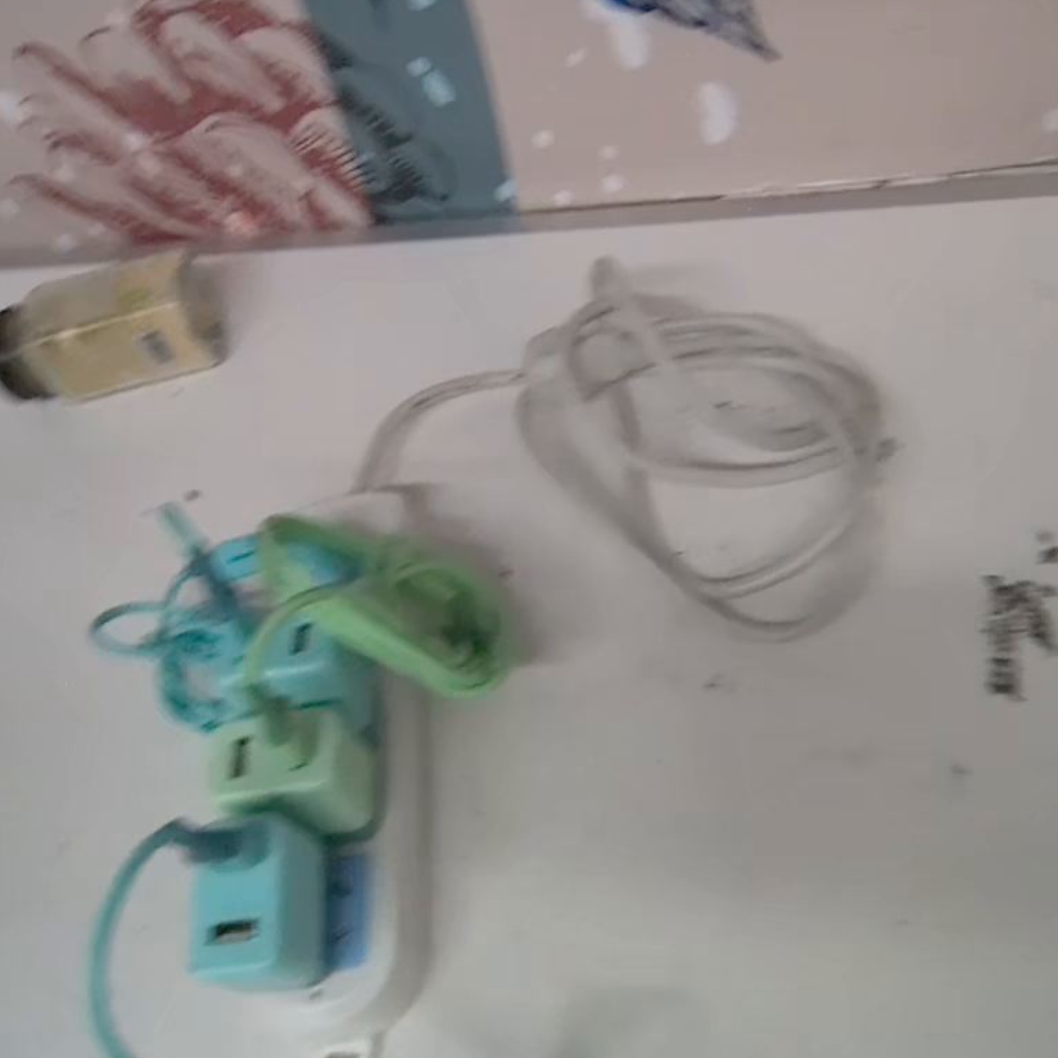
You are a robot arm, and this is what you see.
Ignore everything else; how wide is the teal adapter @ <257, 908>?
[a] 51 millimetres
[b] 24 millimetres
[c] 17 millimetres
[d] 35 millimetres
d
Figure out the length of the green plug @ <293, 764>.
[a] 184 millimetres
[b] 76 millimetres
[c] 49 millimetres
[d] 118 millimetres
c
